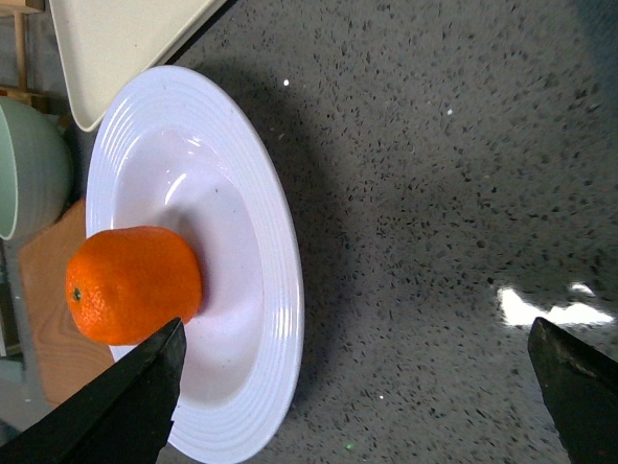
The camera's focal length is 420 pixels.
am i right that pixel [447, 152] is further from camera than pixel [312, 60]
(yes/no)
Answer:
No.
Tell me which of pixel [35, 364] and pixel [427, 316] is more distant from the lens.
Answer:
Pixel [35, 364].
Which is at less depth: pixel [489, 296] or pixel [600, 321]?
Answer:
Pixel [600, 321].
